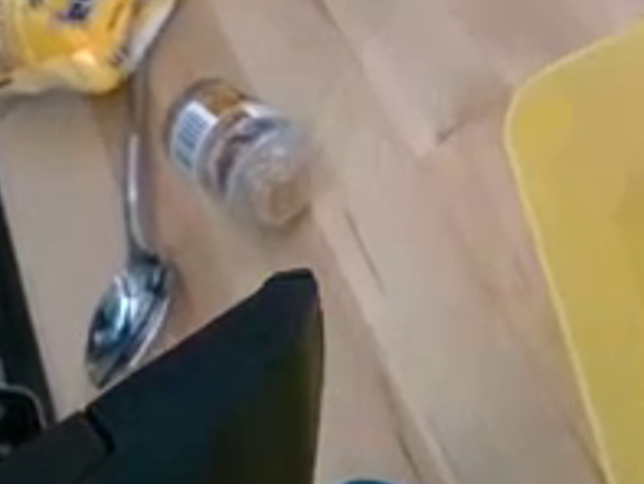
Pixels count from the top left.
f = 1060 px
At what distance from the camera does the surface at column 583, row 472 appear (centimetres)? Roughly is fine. about 32 centimetres
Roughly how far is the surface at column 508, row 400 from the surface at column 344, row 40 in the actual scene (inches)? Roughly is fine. about 7 inches
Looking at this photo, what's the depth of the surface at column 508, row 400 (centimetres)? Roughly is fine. about 35 centimetres
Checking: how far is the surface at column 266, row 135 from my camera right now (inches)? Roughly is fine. about 16 inches
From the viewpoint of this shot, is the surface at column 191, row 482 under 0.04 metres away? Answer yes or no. no
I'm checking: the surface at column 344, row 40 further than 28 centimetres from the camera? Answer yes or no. yes
